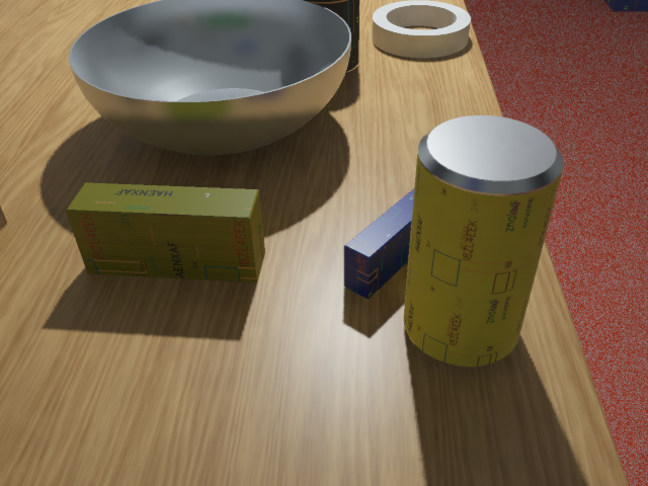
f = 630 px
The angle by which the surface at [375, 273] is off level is 90 degrees.
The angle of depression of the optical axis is 40 degrees.
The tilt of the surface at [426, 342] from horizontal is 90 degrees.
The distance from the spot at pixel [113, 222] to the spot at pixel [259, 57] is 0.289 m.
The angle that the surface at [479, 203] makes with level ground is 90 degrees.
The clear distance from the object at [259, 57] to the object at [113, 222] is 0.062 m.
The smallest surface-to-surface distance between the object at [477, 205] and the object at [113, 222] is 0.095 m.
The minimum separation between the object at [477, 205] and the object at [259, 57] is 0.153 m.
